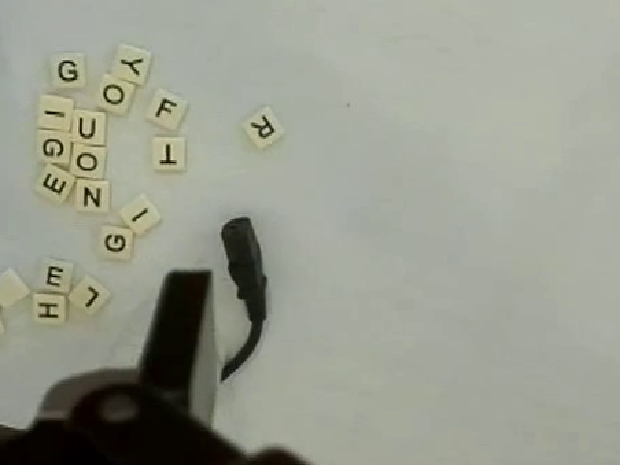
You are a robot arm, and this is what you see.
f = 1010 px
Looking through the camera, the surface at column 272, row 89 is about 56.1 cm away.
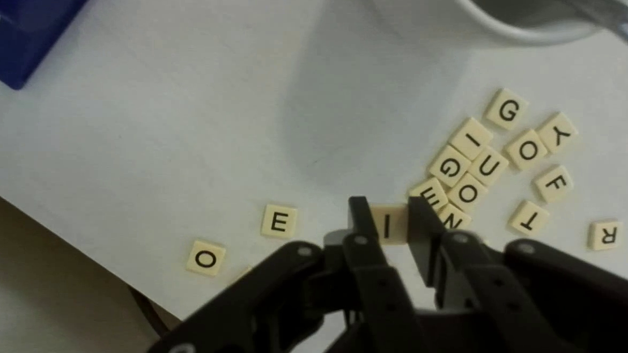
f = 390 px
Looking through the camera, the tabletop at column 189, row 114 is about 20.9 cm away.
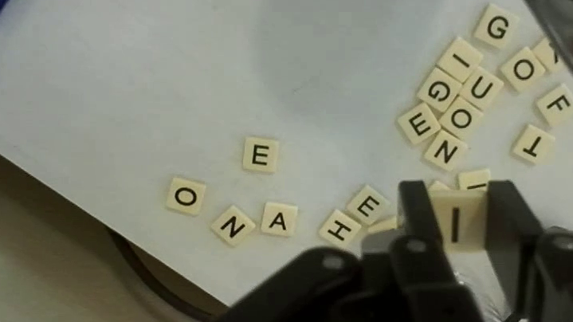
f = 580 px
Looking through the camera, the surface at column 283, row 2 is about 29.6 cm away.
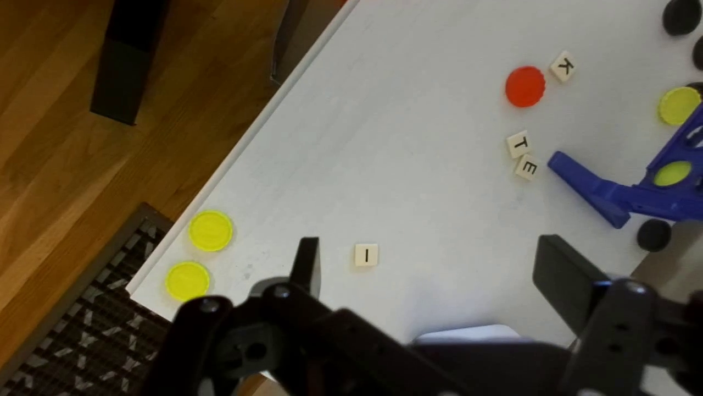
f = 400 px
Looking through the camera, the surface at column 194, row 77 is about 88.4 cm away.
